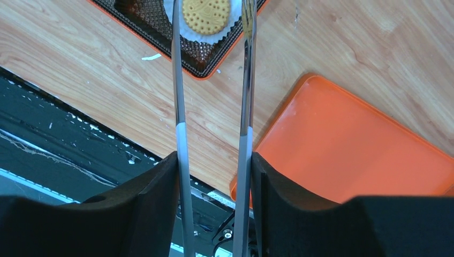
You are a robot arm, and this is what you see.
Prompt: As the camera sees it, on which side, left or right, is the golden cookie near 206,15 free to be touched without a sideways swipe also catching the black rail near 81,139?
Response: Right.

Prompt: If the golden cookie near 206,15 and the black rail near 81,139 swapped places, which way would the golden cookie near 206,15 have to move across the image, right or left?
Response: Left.

